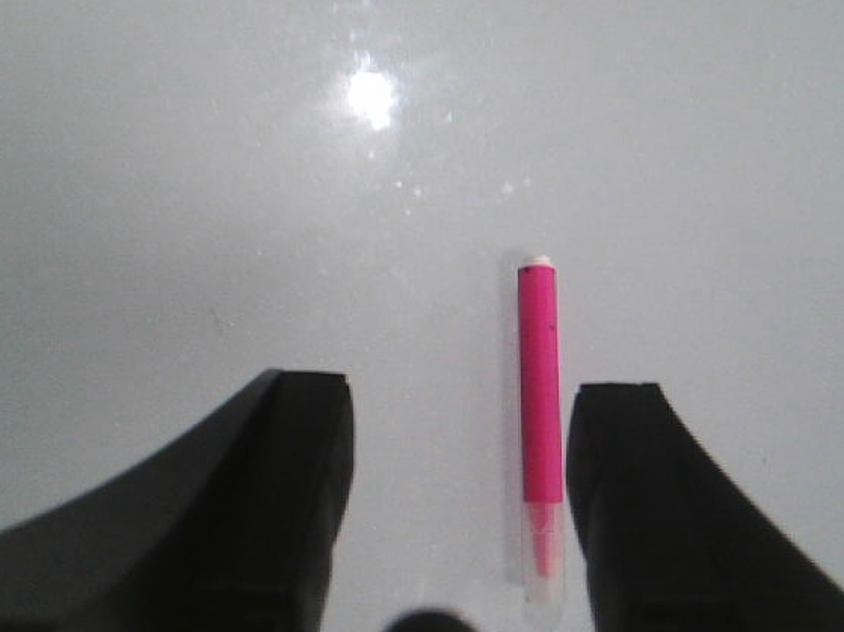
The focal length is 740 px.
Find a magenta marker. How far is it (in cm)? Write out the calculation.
Pixel: (538, 275)
Endpoints: (521, 430), (558, 429)
Size in the image = sqrt((558 - 521)^2 + (430 - 429)^2) = 37 px
Actual size ≈ 1.5 cm
Depth = focal length * actual size / size in the image = 740 * 1.5 / 37 = 30.0 cm
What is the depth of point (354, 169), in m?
0.32
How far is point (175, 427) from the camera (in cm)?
28.4
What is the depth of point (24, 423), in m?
0.28
